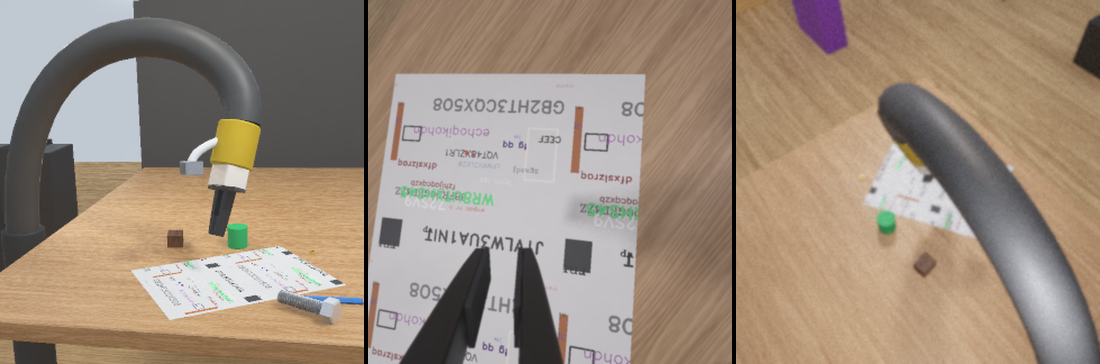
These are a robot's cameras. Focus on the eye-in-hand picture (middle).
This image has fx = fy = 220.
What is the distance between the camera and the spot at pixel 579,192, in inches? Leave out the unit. 6.5
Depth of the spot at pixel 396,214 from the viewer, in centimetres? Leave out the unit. 17.3
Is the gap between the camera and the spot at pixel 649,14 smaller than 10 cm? no
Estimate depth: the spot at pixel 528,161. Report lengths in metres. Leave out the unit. 0.170
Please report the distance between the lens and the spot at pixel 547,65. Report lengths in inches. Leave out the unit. 7.0
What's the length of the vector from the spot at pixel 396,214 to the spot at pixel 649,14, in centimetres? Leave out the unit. 25.7
